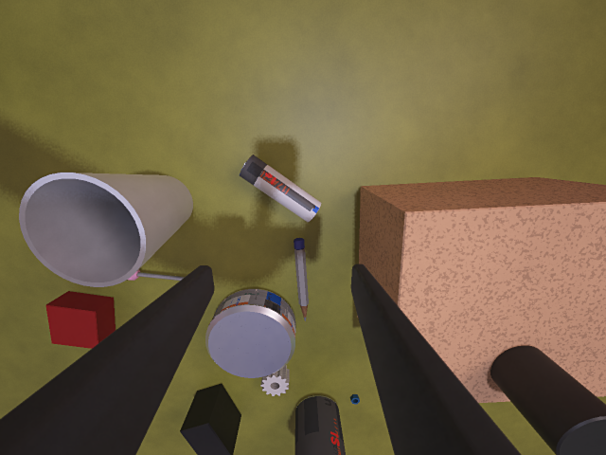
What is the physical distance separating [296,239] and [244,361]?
127mm

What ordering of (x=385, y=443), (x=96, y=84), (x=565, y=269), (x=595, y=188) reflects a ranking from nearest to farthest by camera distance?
(x=565, y=269) → (x=595, y=188) → (x=96, y=84) → (x=385, y=443)

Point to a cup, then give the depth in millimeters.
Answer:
(100, 223), 177 millimeters

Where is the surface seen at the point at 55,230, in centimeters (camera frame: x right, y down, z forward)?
(-15.0, 0.2, 14.8)

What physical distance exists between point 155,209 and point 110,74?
0.13m

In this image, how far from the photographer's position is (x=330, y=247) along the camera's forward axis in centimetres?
23.6

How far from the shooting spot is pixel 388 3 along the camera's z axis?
17.9 cm

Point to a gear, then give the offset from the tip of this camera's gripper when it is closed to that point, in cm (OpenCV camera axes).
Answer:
(276, 382), offset (-1.9, 14.5, 15.4)

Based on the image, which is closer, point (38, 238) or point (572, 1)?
point (38, 238)

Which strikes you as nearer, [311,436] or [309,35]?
[309,35]

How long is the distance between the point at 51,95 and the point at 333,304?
0.30 metres

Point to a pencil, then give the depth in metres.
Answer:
(301, 274), 0.234 metres

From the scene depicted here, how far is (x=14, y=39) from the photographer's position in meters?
0.18

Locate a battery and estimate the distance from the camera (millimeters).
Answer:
(279,188), 197 millimeters

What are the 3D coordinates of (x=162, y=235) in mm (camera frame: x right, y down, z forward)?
(-92, 5, 160)

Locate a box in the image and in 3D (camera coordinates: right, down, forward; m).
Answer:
(494, 270), at (0.108, 0.024, 0.137)

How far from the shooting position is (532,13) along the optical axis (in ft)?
0.60

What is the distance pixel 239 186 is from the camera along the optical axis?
0.712 ft

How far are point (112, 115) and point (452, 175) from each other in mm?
292

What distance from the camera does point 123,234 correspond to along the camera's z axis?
0.618 ft

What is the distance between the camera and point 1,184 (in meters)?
0.21

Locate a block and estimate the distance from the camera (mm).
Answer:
[80,318], 227 mm

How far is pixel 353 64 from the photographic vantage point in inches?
7.48
